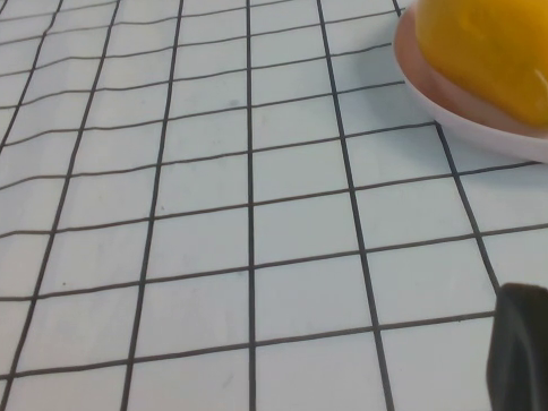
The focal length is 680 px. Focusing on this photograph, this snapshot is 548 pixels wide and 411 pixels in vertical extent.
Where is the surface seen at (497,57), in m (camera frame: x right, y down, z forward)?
(0.098, -0.065, 0.298)

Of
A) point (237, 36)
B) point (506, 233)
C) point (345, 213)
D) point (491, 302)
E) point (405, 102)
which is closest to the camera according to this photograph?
point (491, 302)

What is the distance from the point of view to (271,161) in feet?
1.11

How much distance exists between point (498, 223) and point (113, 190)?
0.18 metres

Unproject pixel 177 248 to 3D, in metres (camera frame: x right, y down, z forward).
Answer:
(-0.043, 0.019, 0.307)

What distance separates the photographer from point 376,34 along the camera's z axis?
1.338 ft

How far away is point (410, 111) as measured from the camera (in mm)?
348

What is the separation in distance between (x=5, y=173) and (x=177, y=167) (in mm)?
95

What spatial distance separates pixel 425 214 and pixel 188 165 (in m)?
0.12

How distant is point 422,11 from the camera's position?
0.34m

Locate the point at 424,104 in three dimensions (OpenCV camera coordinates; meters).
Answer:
(0.071, -0.048, 0.324)

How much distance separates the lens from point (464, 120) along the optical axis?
30.1 cm

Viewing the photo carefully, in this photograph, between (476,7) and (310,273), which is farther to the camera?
(476,7)

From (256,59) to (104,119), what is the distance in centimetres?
9.6

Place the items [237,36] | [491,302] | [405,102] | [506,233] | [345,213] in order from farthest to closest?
[237,36], [405,102], [345,213], [506,233], [491,302]

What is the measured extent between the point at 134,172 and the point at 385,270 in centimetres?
14.4

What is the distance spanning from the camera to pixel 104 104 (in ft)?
1.32

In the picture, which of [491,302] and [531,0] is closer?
[491,302]

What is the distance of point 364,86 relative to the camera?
37.2cm

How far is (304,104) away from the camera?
1.211 feet

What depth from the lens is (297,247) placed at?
295 millimetres

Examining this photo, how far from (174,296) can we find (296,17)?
22.6 centimetres

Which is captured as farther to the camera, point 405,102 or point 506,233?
point 405,102
